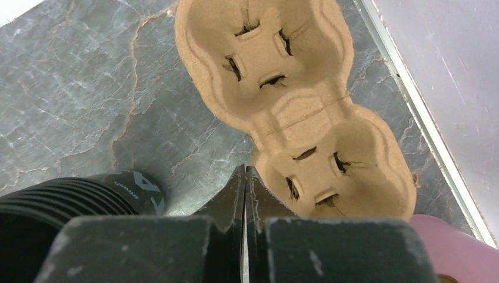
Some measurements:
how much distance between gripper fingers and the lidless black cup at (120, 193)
78mm away.

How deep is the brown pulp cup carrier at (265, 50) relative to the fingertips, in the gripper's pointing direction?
It's 104mm.

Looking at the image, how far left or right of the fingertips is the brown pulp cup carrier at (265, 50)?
I'd say 15mm right.

